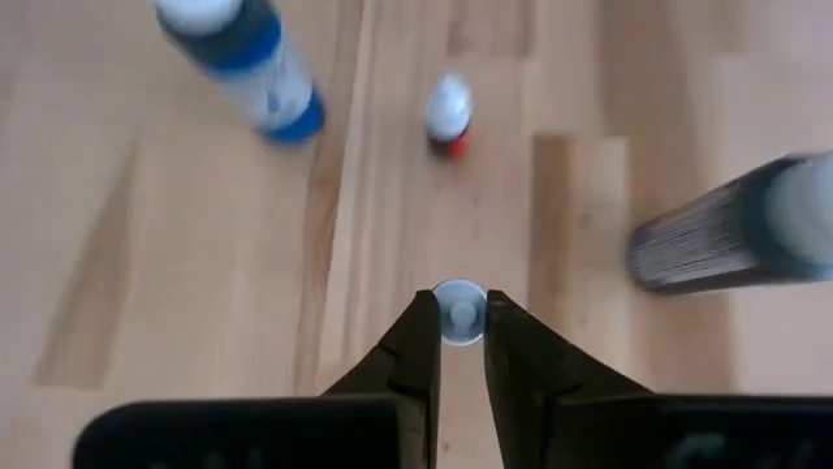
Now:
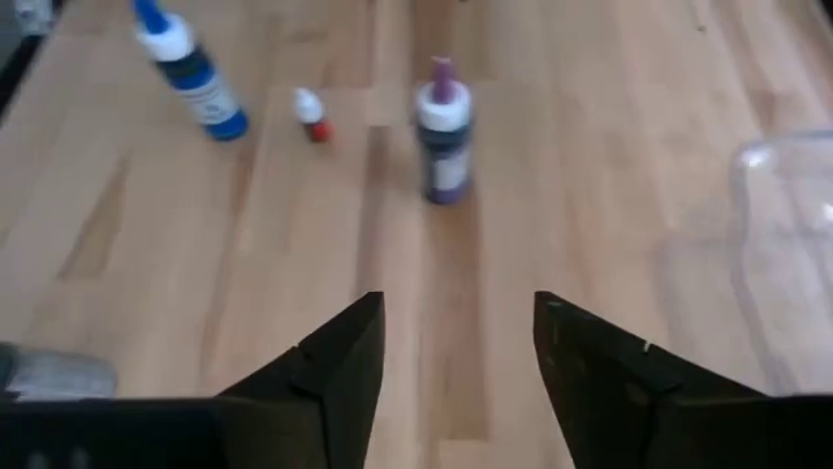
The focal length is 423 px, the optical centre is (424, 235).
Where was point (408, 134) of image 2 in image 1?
[606, 157]
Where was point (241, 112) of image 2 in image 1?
[315, 98]
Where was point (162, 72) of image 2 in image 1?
[181, 43]
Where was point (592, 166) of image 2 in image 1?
out of view
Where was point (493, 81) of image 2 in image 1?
[748, 56]
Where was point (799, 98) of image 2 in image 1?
out of view
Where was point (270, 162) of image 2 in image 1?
[366, 189]
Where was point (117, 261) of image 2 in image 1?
[128, 355]
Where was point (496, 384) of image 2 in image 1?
out of view
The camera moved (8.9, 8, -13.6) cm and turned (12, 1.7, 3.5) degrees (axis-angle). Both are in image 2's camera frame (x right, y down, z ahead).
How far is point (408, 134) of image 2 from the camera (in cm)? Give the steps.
In image 1: (606, 157)
Lens distortion: small
With the camera's turn undone = (606, 157) rotated by (-12, -1.7, -3.5) degrees = (586, 237)
Disparity in x = 586 − 408 = 178 px
Pixels from centre = 586 − 424 = 162 px
Depth = (focal length × move right − pixels from centre × move ahead) ÷ disparity = (423 × 8.9 − 162 × (-13.6)) ÷ 178 = (3764.7 − (-2203.2)) ÷ 178 = 5967.9 ÷ 178 = 33.5 cm
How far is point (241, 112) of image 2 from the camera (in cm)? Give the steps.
In image 1: (315, 98)
Lens distortion: small
With the camera's turn undone = (315, 98) rotated by (-12, -1.7, -3.5) degrees = (301, 197)
Disparity in y = 197 − 112 = 85 px
Pixels from centre = 197 − 235 = -38 px
Depth = (focal length × move down − pixels from centre × move ahead) ÷ disparity = (423 × 8 − (-38) × (-13.6)) ÷ 85 = (3384 − 516.8) ÷ 85 = 2867.2 ÷ 85 = 33.7 cm
